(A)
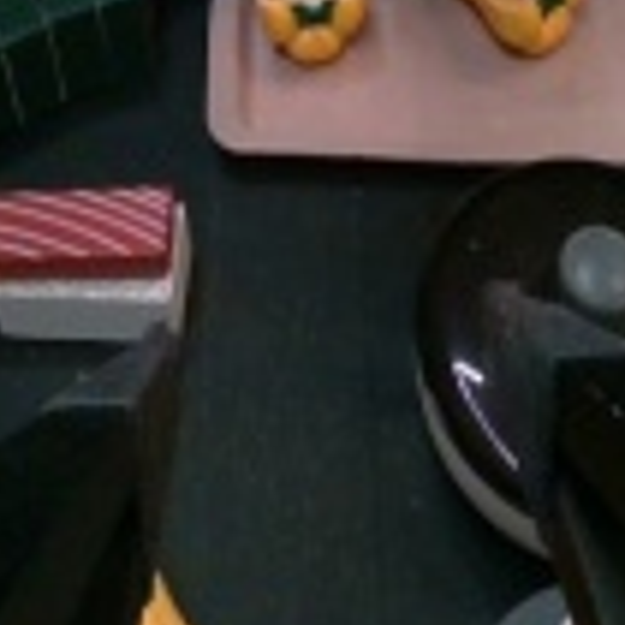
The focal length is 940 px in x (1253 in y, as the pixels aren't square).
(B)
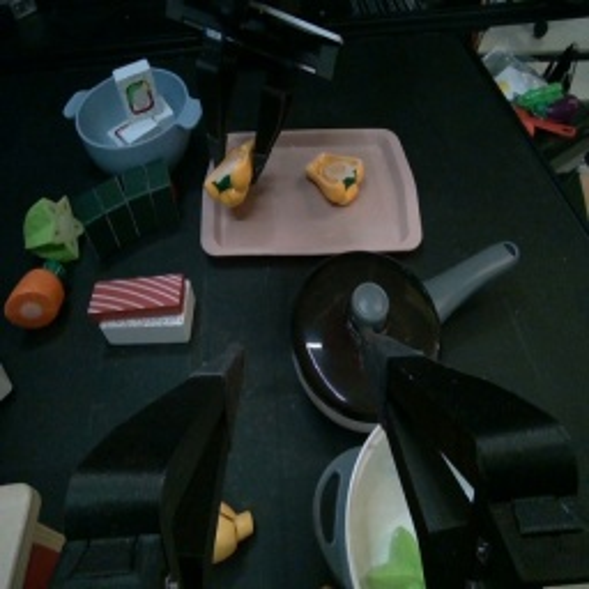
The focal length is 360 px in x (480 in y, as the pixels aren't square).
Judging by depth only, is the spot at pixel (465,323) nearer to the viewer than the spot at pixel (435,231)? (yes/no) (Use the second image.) yes
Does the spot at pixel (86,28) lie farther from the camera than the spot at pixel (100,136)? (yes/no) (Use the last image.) yes
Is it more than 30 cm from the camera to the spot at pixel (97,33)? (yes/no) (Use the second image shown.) yes
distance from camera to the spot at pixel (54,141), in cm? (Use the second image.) around 46.4 cm
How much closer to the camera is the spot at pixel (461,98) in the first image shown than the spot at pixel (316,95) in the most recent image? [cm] 7.6 cm
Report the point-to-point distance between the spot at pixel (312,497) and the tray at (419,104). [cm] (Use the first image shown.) around 15.8 cm
